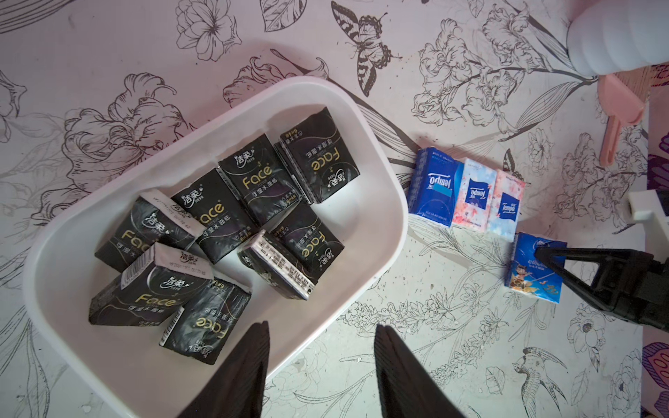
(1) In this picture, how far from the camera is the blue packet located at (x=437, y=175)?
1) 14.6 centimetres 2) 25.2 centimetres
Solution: 2) 25.2 centimetres
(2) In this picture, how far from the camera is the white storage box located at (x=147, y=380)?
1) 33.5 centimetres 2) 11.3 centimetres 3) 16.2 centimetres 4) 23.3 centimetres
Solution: 3) 16.2 centimetres
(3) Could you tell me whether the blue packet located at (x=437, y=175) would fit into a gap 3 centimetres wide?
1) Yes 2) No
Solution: 2) No
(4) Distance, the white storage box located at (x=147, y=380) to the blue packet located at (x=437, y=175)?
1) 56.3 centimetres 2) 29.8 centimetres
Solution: 2) 29.8 centimetres
